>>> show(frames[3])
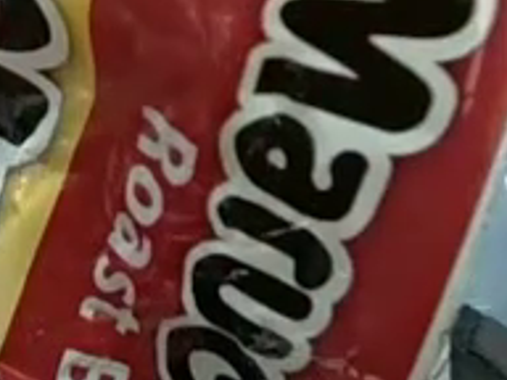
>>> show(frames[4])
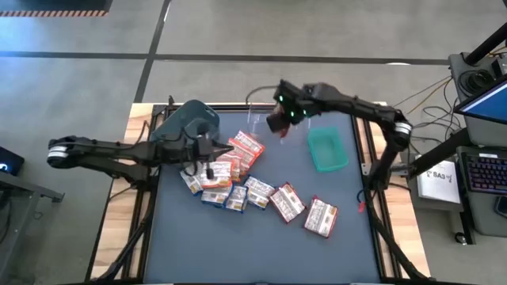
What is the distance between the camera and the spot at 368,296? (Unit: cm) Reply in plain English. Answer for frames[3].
The distance between the lens and the spot at 368,296 is 6.5 cm.
